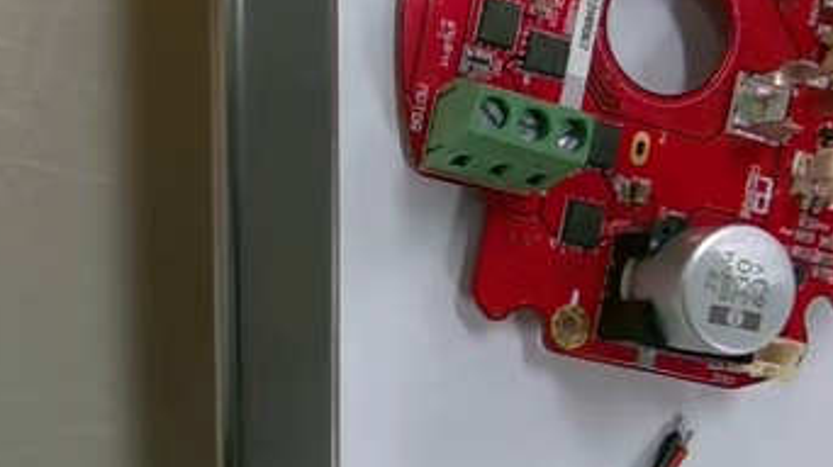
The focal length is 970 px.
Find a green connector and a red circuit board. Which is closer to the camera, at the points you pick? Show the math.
Green connector: pixel (471, 132), depth ≈ 11.4 cm
Red circuit board: pixel (688, 154), depth ≈ 13.9 cm
Depths: 11.4 < 13.9
Closer to the camera: green connector
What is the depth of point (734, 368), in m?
0.141
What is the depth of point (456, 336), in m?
0.131
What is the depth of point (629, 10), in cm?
13.6
